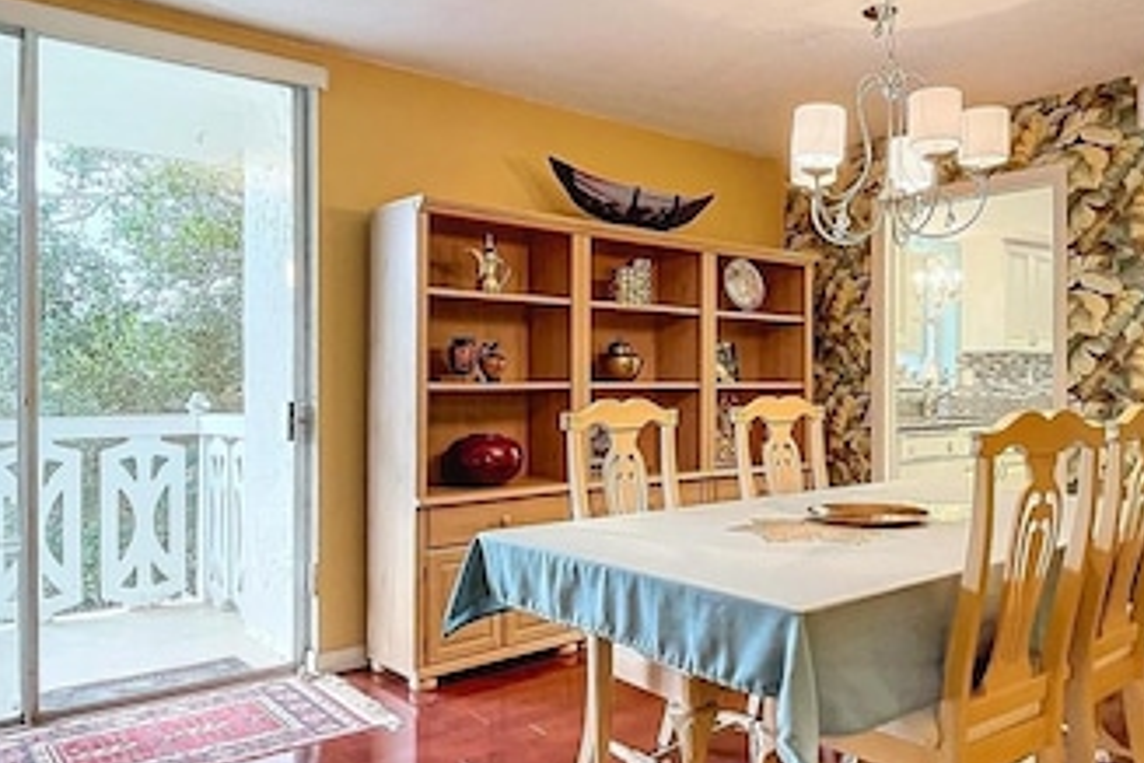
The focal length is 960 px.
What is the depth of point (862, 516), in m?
2.609
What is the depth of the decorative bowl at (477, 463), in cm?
393.1
